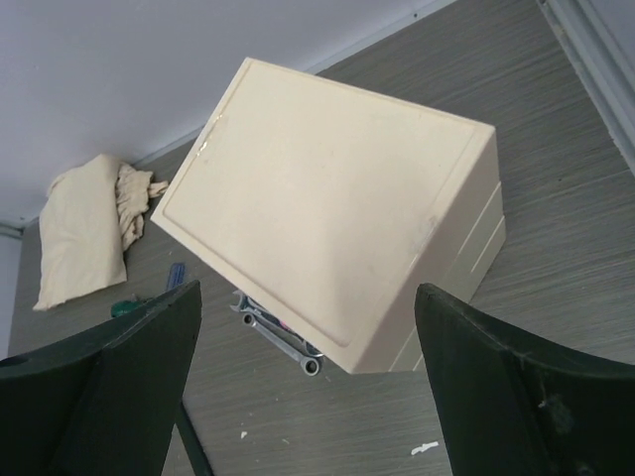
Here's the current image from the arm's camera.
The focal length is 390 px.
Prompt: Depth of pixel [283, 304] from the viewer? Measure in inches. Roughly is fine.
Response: Approx. 10 in

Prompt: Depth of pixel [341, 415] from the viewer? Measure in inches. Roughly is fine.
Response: Approx. 18 in

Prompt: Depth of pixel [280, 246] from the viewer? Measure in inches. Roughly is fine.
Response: Approx. 11 in

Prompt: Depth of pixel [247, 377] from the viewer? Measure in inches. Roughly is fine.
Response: Approx. 21 in

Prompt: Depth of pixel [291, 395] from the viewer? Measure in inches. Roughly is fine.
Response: Approx. 20 in

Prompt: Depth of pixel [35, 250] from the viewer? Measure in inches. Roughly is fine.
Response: Approx. 34 in

